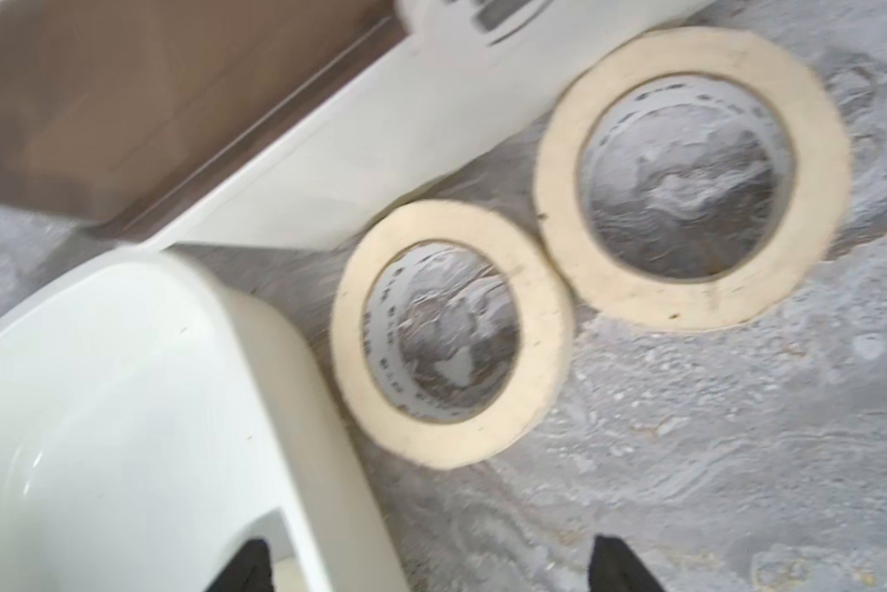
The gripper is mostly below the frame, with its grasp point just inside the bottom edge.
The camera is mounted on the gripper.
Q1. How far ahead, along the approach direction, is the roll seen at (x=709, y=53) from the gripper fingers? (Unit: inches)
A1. Close to 6.7 in.

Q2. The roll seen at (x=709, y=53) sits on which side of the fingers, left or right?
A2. I'd say right.

